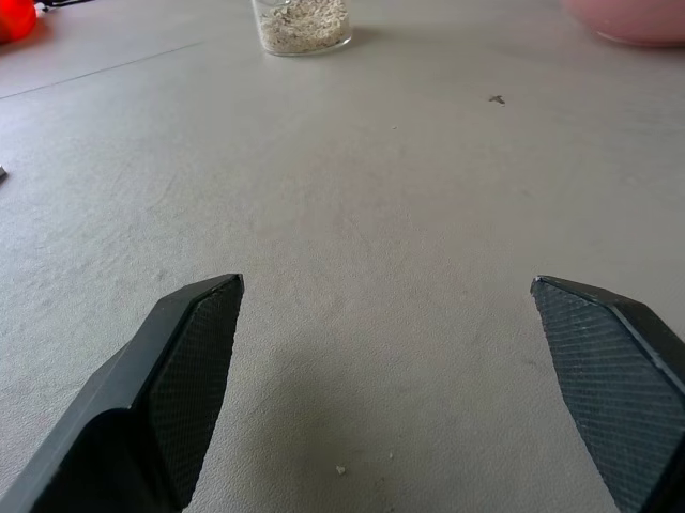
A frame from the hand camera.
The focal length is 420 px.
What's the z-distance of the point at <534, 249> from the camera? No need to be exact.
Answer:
about 13 cm
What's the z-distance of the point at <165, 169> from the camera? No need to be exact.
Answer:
about 19 cm
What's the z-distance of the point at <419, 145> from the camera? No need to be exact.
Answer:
about 18 cm
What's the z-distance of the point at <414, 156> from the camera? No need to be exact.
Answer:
about 17 cm
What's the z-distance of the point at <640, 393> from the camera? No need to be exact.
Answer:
about 7 cm
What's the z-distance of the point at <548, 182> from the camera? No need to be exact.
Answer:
about 15 cm
